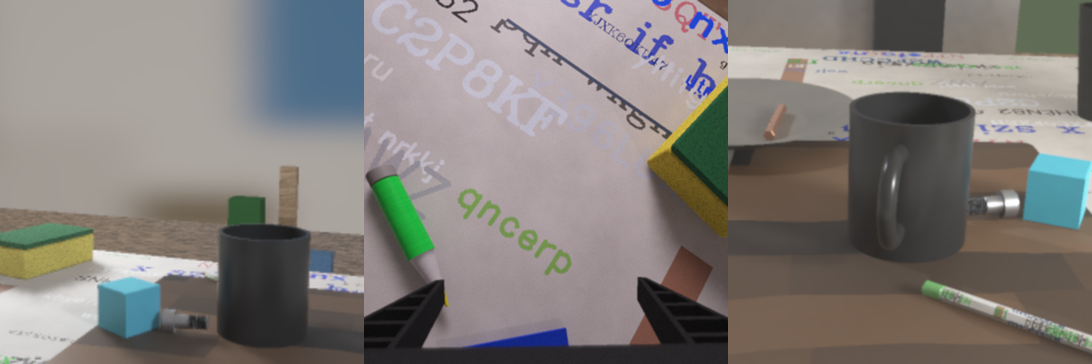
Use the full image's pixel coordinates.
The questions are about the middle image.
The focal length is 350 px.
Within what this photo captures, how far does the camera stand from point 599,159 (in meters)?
0.23

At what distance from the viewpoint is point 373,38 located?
227mm

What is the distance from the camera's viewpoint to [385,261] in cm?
20.1

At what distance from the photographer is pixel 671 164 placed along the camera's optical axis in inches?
8.50

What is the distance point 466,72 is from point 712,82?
0.18 m

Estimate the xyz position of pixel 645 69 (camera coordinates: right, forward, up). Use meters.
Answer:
(0.072, 0.255, 0.082)

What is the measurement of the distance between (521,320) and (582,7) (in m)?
0.22

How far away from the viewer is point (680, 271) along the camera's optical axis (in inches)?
8.96

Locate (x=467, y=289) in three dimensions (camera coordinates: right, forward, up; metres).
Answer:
(-0.046, 0.205, -0.063)

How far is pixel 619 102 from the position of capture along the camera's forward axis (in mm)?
246

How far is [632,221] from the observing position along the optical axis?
230 millimetres

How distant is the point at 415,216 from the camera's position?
196 mm

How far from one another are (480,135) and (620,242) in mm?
114

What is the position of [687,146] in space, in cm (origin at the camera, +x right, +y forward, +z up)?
(8.2, 20.3, 2.0)

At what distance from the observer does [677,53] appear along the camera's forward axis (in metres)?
0.26
